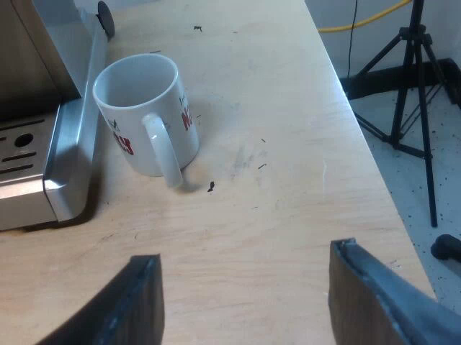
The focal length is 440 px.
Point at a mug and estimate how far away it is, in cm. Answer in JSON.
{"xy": [144, 115], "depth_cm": 39.6}
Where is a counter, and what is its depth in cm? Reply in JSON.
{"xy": [288, 201], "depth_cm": 41.8}
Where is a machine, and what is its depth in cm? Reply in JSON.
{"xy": [43, 172], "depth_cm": 40.4}
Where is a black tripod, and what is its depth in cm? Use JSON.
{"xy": [415, 36], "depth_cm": 109.7}
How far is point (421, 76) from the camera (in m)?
1.203
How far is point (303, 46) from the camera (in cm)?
57.6
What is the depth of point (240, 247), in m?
0.393
